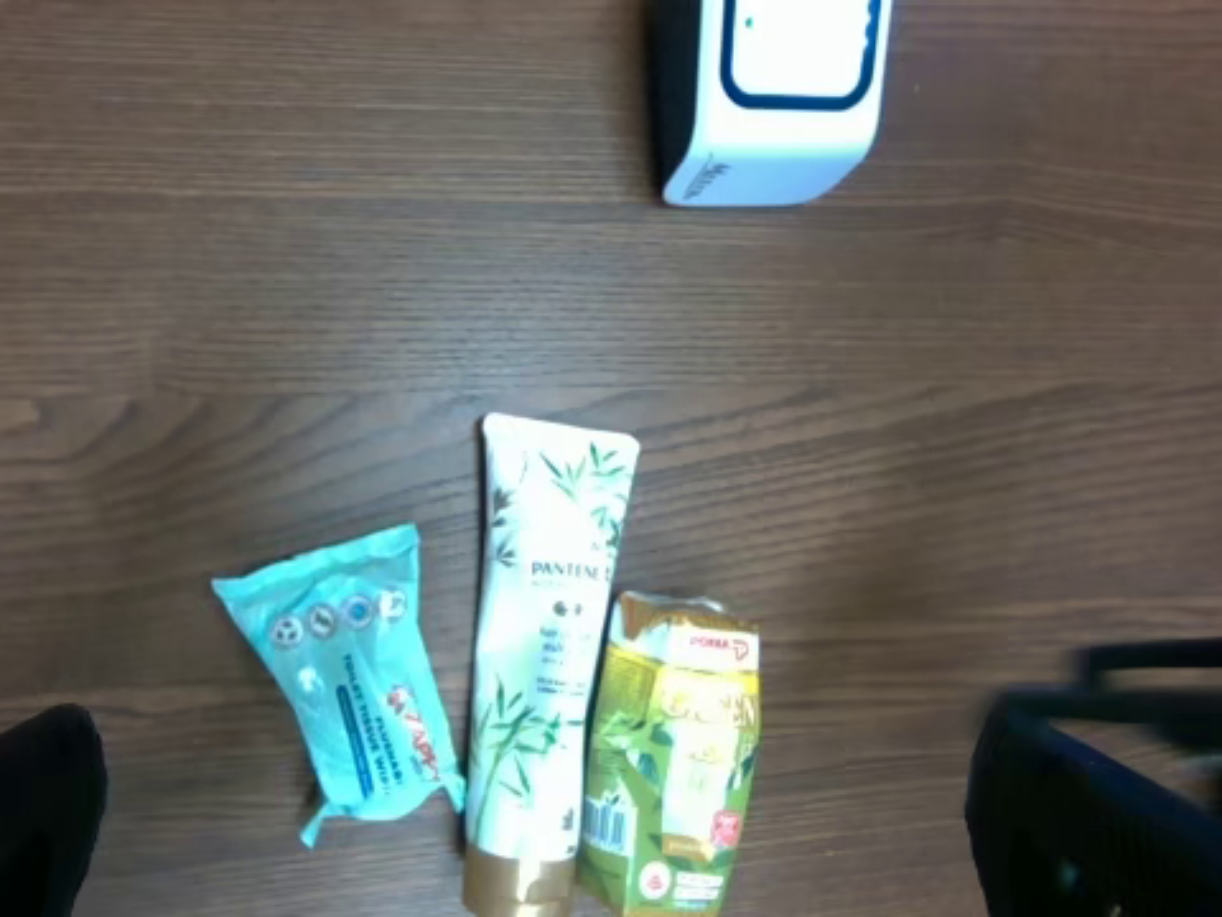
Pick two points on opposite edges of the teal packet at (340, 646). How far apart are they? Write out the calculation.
Actual span ≈ 11.5 cm
Opposite edges: (313, 550), (389, 817)
Span in pixels = sqrt((389 - 313)^2 + (817 - 550)^2) = 278 px
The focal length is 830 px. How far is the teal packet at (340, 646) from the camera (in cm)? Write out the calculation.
Distance = focal length * actual span / span in pixels = 830 * 11.5 / 278 = 34.3 cm
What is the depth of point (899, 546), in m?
0.433
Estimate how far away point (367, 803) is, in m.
0.339
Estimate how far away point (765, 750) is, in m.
0.412
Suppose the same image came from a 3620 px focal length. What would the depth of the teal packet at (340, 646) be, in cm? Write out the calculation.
Distance = focal length * actual span / span in pixels = 3620 * 11.5 / 278 = 149.7 cm
